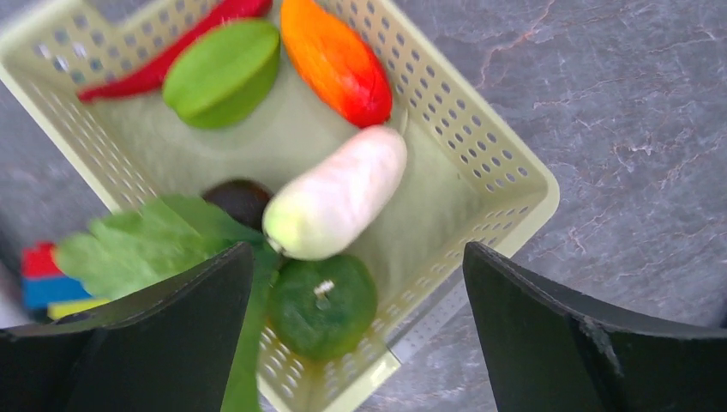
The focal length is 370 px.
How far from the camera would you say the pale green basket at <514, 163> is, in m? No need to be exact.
0.24 m
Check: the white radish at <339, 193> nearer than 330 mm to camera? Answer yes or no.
Yes
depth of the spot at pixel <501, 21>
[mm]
334 mm
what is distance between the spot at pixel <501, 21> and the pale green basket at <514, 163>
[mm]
168 mm
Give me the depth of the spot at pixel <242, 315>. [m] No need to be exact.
0.13 m
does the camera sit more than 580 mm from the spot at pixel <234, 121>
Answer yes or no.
No
